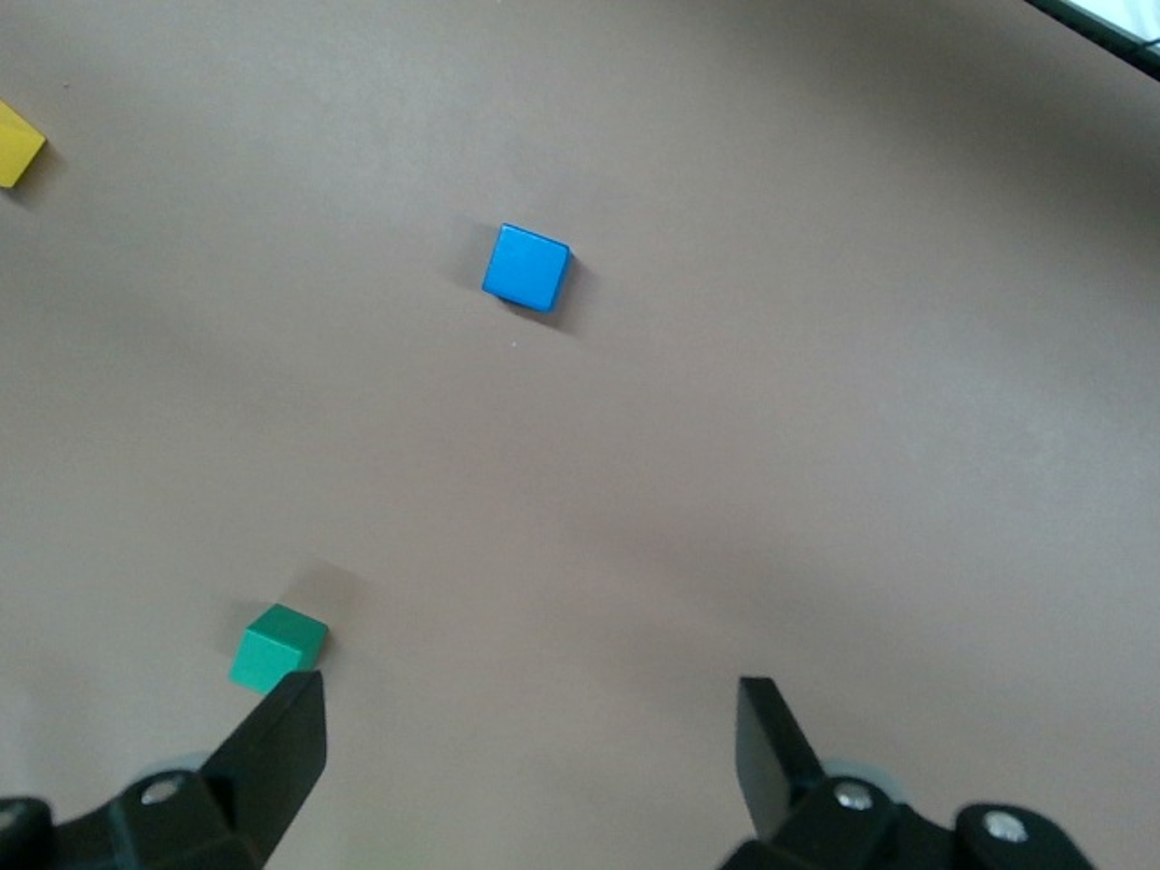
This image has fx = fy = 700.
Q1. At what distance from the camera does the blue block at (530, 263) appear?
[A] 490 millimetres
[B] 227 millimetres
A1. A

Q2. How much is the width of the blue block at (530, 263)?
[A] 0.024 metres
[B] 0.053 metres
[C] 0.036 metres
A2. B

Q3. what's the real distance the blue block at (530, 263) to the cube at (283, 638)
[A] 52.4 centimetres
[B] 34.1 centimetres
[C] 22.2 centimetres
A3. B

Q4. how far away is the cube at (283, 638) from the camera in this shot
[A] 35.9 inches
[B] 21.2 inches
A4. B

